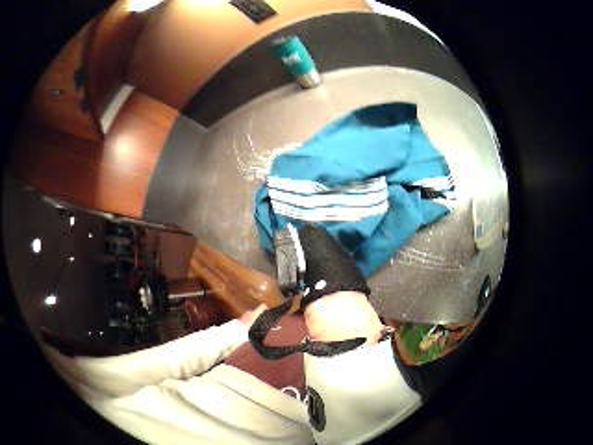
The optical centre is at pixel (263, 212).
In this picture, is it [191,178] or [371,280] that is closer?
[371,280]

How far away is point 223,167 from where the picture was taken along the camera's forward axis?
522mm

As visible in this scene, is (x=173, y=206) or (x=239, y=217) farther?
(x=173, y=206)

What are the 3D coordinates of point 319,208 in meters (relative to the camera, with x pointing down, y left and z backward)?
(-0.007, -0.094, -0.230)

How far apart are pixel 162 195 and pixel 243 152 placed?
51.1 cm

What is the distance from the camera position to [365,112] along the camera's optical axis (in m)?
0.20

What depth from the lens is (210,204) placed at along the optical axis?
0.53 meters

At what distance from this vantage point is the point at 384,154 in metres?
0.17

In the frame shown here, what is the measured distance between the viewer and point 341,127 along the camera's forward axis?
0.809ft

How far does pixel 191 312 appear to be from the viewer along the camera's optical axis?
139.5 centimetres

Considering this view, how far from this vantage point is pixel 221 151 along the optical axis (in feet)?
1.83

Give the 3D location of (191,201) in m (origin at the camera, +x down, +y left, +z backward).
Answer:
(-0.057, 0.345, -0.650)

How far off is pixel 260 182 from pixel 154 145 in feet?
2.01

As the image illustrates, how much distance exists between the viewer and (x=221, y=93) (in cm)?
47.5

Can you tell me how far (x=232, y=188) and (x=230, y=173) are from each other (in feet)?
0.21

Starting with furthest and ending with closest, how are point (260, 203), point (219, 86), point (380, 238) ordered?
1. point (219, 86)
2. point (260, 203)
3. point (380, 238)

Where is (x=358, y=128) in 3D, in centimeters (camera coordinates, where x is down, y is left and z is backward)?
(-17.1, -19.3, -23.1)

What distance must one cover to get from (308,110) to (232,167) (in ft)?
0.99

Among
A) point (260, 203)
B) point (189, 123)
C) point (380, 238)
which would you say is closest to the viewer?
point (380, 238)

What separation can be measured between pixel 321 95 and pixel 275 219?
36.6cm

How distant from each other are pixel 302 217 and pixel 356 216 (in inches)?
3.47

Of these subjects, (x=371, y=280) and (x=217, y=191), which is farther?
(x=217, y=191)

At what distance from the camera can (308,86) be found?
1.072 ft
